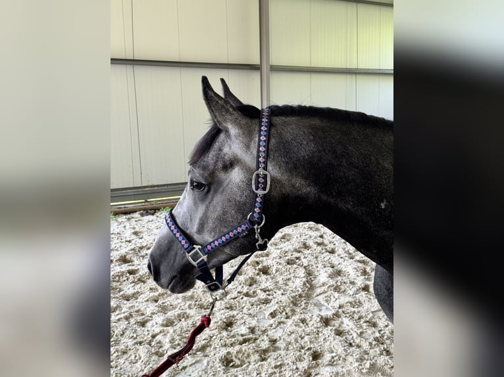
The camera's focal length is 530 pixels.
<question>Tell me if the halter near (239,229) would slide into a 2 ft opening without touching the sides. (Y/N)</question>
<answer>Y.</answer>
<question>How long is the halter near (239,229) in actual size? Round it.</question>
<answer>About 2 ft.</answer>
